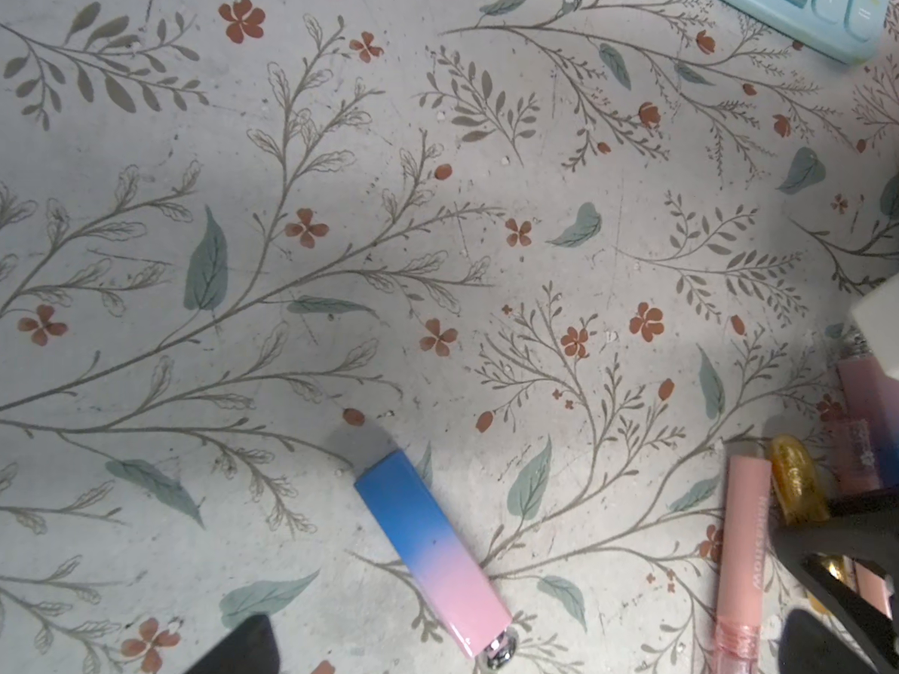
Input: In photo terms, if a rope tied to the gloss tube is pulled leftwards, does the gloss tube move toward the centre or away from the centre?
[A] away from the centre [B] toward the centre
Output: [B]
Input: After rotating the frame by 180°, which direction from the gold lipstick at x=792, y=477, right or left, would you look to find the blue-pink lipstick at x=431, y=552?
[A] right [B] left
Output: [A]
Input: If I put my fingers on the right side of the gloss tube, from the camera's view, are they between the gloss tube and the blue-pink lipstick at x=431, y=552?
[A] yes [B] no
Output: [B]
